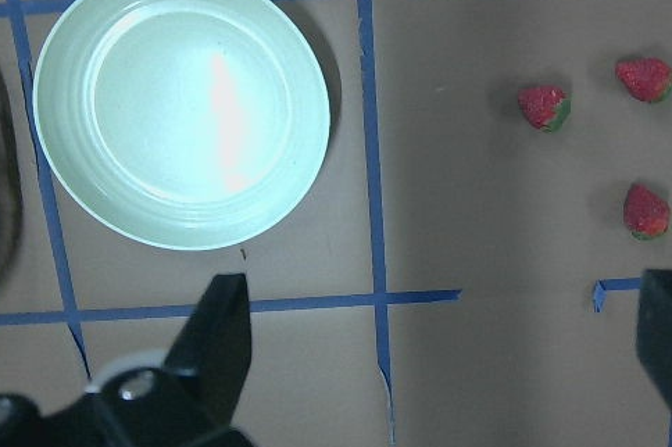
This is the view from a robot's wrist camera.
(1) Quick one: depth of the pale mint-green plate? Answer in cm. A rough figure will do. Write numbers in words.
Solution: Forty-six centimetres.
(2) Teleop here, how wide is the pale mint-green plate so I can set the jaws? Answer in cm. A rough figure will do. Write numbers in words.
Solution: Twenty centimetres.
